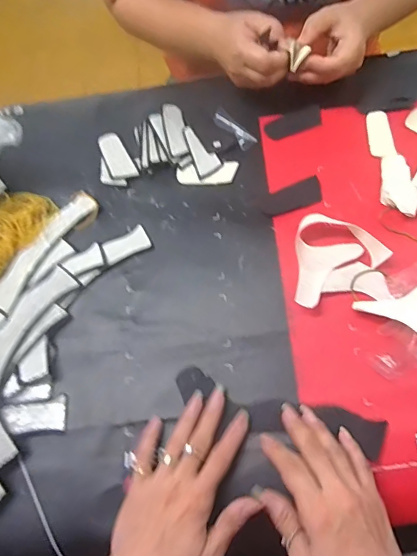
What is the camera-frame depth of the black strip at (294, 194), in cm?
49.3
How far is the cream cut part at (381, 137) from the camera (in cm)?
51.7
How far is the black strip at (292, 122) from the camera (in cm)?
53.6
